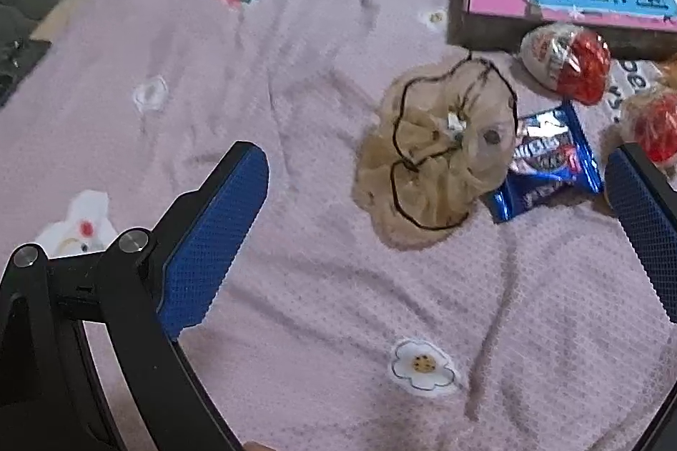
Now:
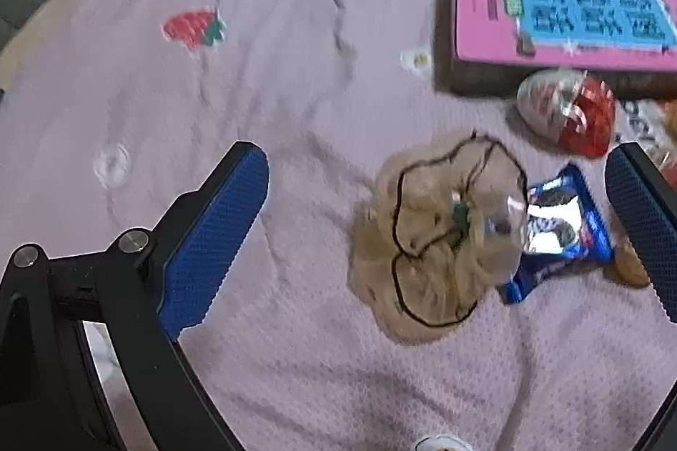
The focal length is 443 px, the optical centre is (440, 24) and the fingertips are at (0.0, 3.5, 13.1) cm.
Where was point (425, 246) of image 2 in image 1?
[423, 159]
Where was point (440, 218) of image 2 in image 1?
[438, 136]
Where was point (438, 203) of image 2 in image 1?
[437, 122]
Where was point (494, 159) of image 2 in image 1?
[489, 83]
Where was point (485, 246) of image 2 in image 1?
[476, 158]
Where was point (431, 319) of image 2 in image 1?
[422, 221]
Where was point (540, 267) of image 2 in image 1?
[529, 189]
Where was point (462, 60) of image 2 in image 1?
[471, 13]
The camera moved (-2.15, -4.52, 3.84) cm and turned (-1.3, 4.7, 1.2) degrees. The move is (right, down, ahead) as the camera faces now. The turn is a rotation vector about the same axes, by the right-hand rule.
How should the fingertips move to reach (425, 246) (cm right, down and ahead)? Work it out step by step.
Match in image 1: (423, 159)
Lens distortion: too large to triangulate
Depth ≈ 20.8 cm
Right of the camera ≈ -0.8 cm
Down from the camera ≈ 11.5 cm
From the fingertips = (right, down, depth) − fingertips = (-0.8, 11.5, 20.8) − (0.0, 3.5, 13.1) = (-0.8, 8.0, 7.7) cm
If I closed now, would that point be between the fingertips? no
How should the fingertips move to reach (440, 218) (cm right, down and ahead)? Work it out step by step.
Match in image 1: (438, 136)
Lens distortion: too large to triangulate
Depth ≈ 22.3 cm
Right of the camera ≈ 0.0 cm
Down from the camera ≈ 10.5 cm
From the fingertips = (right, down, depth) − fingertips = (0.0, 10.5, 22.3) − (0.0, 3.5, 13.1) = (0.0, 7.0, 9.2) cm
If I closed now, would that point be between the fingertips? no
